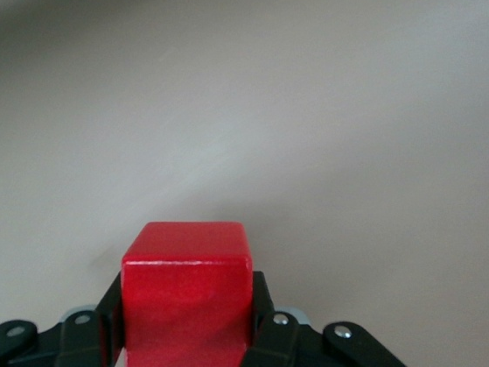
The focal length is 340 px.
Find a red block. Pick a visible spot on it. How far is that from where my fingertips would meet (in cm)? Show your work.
Where the fingertips would meet: at (190, 288), depth ≈ 16.4 cm
Red block: at (186, 271), depth ≈ 12.9 cm
Ahead = object depth − fingertip depth = 12.9 − 16.4 = -3.5 cm
Right of the fingertips ≈ 0.1 cm
Down from the fingertips ≈ -2.0 cm
Total distance = √(ahead² + right² + down²) = √((-3.5)² + 0.1² + (-2.0)²) = 4.0 cm
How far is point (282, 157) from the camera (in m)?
0.301
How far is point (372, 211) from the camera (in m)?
0.300
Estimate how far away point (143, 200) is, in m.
0.294
